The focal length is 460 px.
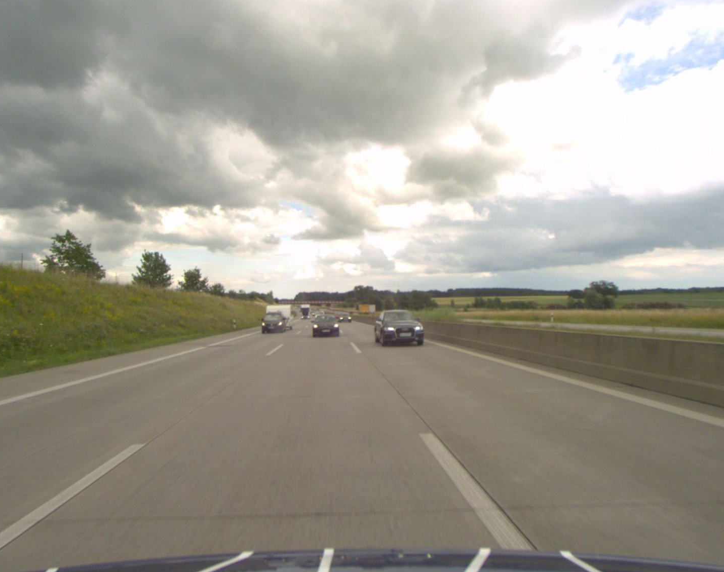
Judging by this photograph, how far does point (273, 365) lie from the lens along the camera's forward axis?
47.1 feet

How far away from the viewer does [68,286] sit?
109 ft

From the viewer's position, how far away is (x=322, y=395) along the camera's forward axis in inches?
357

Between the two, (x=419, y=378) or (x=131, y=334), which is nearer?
(x=419, y=378)

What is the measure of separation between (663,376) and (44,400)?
38.5 feet

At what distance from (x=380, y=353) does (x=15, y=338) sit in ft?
51.4

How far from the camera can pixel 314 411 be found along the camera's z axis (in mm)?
7607

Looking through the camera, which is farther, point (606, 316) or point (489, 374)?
point (606, 316)

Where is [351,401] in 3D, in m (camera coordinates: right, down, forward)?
(-0.22, 2.14, 8.40)

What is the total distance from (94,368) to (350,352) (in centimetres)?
924

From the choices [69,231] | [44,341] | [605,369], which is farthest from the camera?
[69,231]

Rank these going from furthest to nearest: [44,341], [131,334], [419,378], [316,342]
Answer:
[131,334] > [316,342] > [44,341] > [419,378]

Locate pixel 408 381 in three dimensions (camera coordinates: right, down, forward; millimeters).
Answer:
(1016, 2215, 10591)

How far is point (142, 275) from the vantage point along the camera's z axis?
69.7 metres

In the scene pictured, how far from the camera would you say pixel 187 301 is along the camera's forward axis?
56459mm

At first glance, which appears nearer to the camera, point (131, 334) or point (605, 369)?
point (605, 369)

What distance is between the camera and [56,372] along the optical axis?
13819mm

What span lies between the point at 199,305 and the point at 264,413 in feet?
187

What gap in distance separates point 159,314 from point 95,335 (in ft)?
49.0

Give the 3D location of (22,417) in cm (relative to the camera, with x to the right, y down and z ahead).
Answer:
(-592, 227, 747)

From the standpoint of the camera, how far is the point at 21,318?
22.2 meters

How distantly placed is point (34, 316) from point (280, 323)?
1752cm

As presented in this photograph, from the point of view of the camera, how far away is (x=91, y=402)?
347 inches
